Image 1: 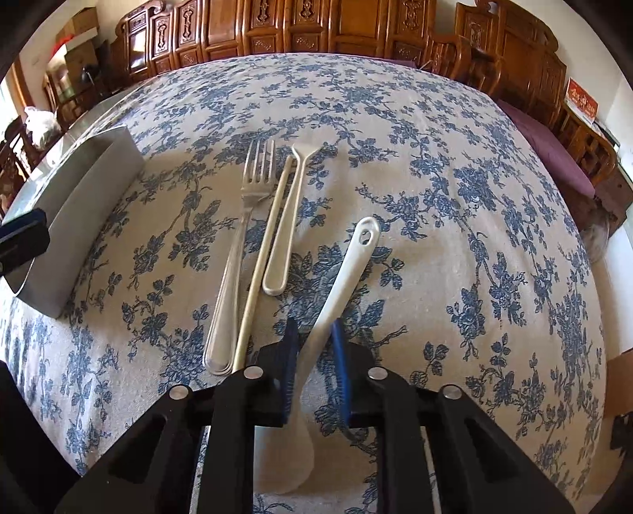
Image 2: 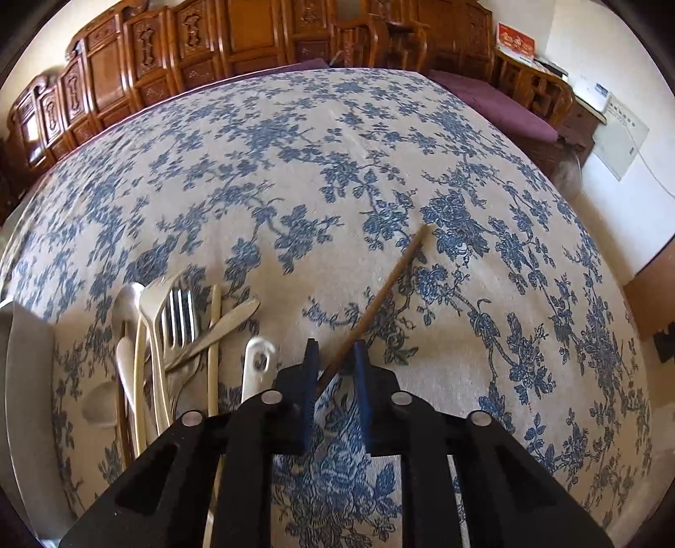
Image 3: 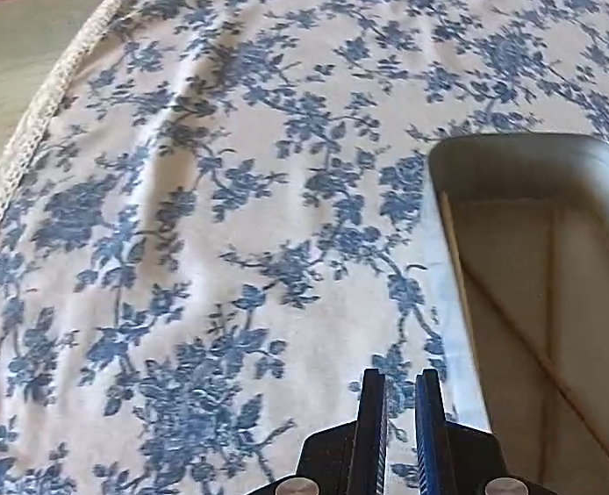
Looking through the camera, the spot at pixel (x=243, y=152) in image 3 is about 14.4 in away.
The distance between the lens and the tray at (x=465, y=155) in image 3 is 11.3 in.
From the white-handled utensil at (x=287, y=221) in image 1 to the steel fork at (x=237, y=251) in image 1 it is 1.5 in.
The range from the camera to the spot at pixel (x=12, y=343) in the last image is 11.0 in.
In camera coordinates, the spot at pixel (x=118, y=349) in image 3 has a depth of 10.8 in.
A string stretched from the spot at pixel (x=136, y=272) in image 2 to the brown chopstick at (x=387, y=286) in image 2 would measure 7.0 in.
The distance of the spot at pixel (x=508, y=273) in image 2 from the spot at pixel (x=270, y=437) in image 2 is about 6.8 in.
